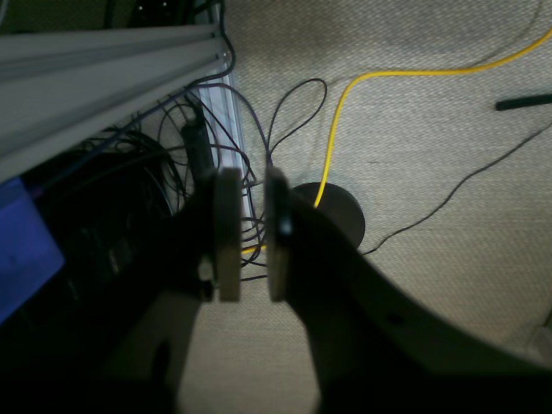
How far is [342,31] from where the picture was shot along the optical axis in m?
0.505

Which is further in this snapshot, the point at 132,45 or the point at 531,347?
the point at 531,347

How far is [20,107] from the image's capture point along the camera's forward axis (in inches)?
5.67

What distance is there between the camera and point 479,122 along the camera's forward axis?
1.874ft

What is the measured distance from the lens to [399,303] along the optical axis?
6.3 cm

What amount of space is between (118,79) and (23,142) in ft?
0.306

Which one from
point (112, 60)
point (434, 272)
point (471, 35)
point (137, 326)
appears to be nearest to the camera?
point (137, 326)

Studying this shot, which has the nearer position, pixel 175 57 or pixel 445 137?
pixel 175 57

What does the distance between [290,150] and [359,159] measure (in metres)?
0.133

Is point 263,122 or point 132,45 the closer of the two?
point 132,45

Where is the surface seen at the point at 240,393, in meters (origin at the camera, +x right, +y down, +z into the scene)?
(-0.118, 0.608, 1.021)

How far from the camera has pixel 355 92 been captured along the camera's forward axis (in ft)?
1.813

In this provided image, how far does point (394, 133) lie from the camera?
58.6 centimetres

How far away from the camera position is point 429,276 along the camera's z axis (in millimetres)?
750

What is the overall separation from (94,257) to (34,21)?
0.417 m

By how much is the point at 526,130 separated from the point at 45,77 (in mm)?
694

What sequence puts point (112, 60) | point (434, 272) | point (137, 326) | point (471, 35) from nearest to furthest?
point (137, 326) → point (112, 60) → point (471, 35) → point (434, 272)

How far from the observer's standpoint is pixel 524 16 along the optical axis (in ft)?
1.606

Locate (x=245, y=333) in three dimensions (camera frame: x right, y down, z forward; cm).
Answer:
(-8.5, 35.0, 86.4)

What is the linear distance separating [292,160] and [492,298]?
1.901 feet

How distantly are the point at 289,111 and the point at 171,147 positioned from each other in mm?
241

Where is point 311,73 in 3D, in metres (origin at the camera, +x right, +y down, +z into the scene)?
(0.058, -0.225, 0.540)

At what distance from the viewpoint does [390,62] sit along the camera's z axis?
0.528m
